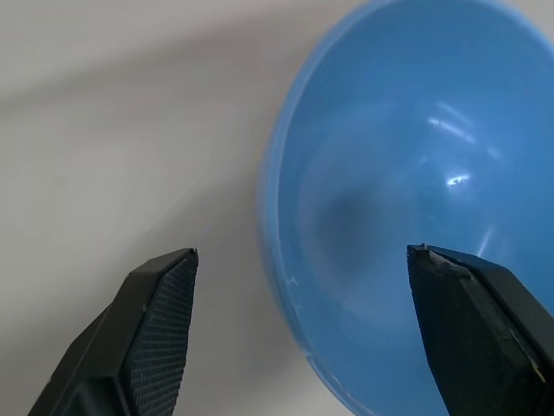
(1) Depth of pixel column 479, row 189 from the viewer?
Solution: 170 millimetres.
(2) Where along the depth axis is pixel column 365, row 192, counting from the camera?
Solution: 153 millimetres.
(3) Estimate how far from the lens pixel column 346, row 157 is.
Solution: 150 millimetres.
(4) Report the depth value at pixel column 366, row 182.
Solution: 154 millimetres.
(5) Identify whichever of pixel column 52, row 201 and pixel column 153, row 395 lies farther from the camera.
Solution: Pixel column 52, row 201.
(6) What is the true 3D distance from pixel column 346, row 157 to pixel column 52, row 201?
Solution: 106 millimetres.
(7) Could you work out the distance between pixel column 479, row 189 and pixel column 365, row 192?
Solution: 56 millimetres.
